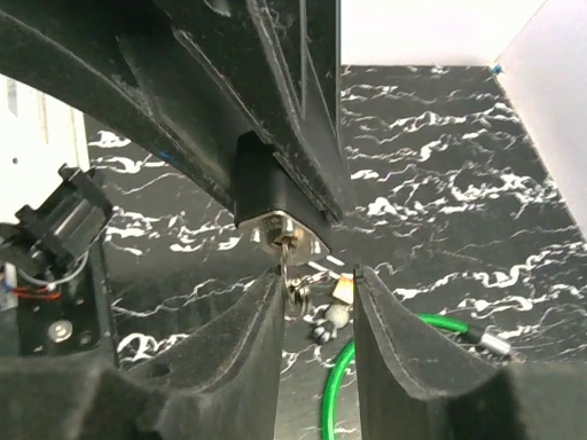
Is point (86, 99) more than 2.9 inches from where the picture was taken?
a. Yes b. No
a
Is point (273, 140) more than 11 inches from where the picture was taken?
a. Yes b. No
b
Is point (115, 292) more than 52 inches from where the picture was taken?
a. Yes b. No
b
